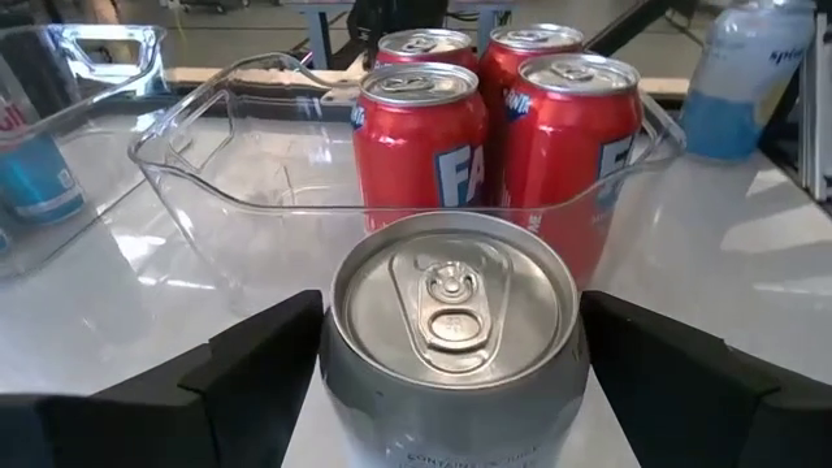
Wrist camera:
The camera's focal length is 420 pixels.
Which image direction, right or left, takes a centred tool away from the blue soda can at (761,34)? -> left
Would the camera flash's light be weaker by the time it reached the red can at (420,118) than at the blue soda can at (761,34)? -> no
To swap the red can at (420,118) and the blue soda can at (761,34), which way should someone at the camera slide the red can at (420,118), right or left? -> right
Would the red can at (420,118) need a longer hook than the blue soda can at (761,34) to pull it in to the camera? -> no
